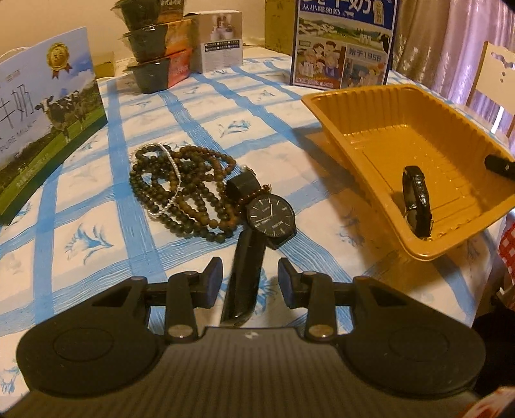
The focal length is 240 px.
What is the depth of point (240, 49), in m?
0.598
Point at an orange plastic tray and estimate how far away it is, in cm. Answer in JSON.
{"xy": [385, 129], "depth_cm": 32.6}
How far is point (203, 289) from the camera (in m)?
0.090
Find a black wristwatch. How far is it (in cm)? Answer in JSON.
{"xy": [267, 212], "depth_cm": 20.7}
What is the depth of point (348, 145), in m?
0.216
